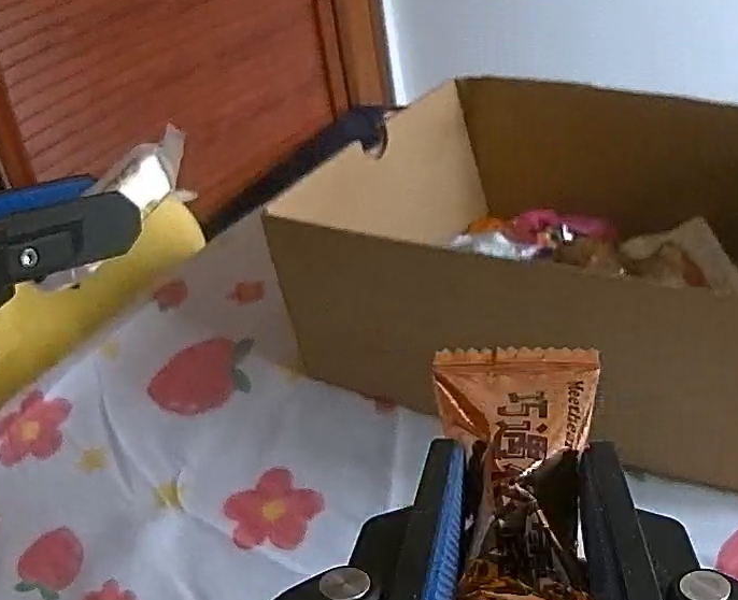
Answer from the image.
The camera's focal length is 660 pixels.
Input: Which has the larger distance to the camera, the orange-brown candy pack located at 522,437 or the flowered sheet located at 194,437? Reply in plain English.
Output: Looks like the flowered sheet.
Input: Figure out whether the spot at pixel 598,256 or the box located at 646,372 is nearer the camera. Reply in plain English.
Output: The box located at 646,372, by the look of it.
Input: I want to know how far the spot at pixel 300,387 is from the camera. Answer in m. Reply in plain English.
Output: I'd estimate 0.410 metres.
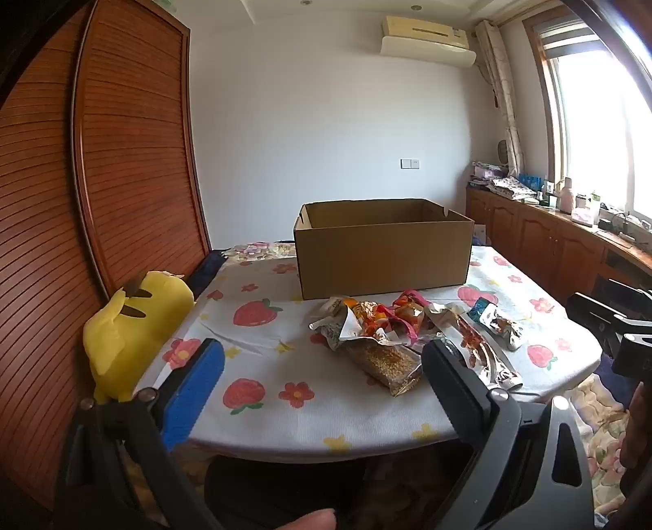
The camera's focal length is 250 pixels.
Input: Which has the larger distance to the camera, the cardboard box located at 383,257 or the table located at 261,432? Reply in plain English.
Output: Looks like the cardboard box.
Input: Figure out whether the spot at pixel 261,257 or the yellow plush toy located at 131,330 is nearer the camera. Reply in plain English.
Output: The yellow plush toy located at 131,330, by the look of it.
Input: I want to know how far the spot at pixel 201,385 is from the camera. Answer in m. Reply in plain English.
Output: I'd estimate 0.082 metres.
